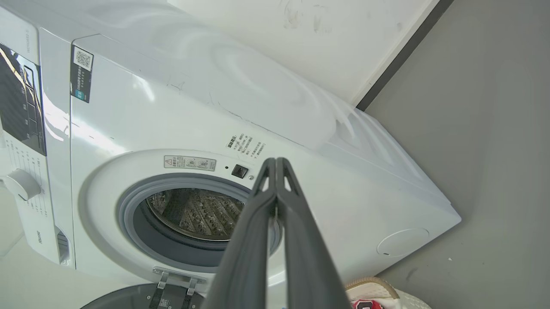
Estimate the distance that separates the spot at pixel (71, 107) and the spot at pixel (499, 290). (in millimeters) Roughly is fine.
About 742 mm
The spot at pixel (499, 290) is how far from the camera in millimeters? Roughly is fine.
About 344 mm
Determine whether the spot at pixel (76, 35) is positioned farther from the camera than the spot at pixel (380, 64).
No
How far is the spot at pixel (398, 216) from where the picture was taken in millimeters? Roughly is fine.
About 407 mm
How far is the spot at pixel (389, 157) from where the picture was taken in millimeters? Roughly is fine.
About 519 mm
I'm trying to tell which is farther from the camera, the spot at pixel (71, 107) or the spot at pixel (490, 81).
The spot at pixel (490, 81)
